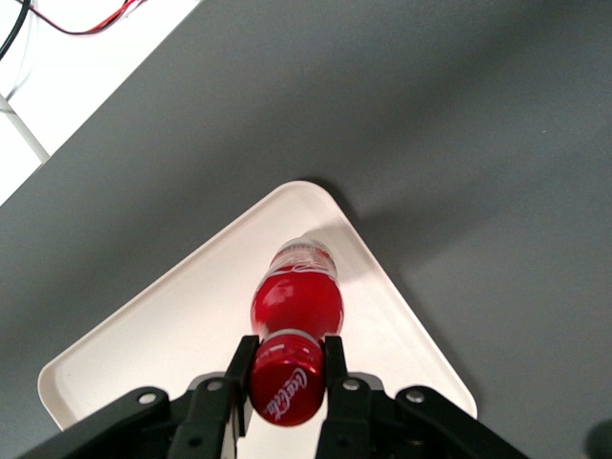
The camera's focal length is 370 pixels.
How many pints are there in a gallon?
Eight pints
What is the true 3D distance from the tray located at column 173, row 316 to the point at column 462, row 316? Reply in plain English.
In the real scene, the tray located at column 173, row 316 and the point at column 462, row 316 are separated by 0.257 meters, point to point.
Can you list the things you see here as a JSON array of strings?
["red Coca-Cola bottle", "white tray", "black gripper fingers", "grey surface", "red and black wires"]
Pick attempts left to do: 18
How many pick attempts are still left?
There are 18 pick attempts left.
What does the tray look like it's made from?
The tray appears to be made of smooth plastic.
Estimate depth: the bottle located at column 295, row 306. Reply in plain English.
From the viewpoint of this photo, the bottle located at column 295, row 306 is 0.160 meters away.
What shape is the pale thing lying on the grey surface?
It is a rectangle with rounded corners.
